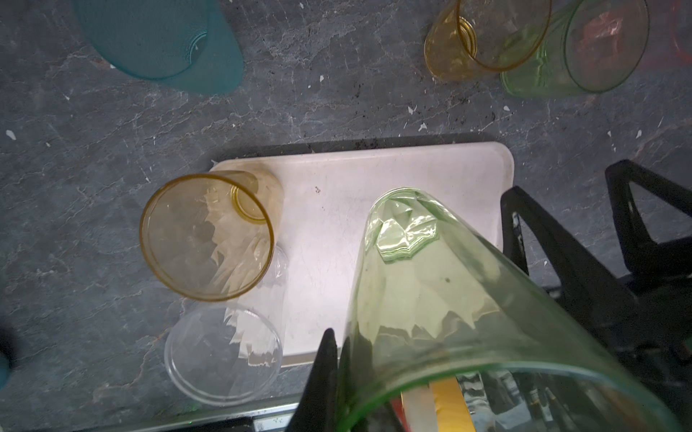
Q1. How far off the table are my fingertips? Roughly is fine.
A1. 0.22 m.

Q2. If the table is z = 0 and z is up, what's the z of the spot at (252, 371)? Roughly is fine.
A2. 0.14 m.

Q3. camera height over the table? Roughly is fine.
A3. 0.30 m.

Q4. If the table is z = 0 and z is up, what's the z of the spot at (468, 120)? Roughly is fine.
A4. 0.00 m.

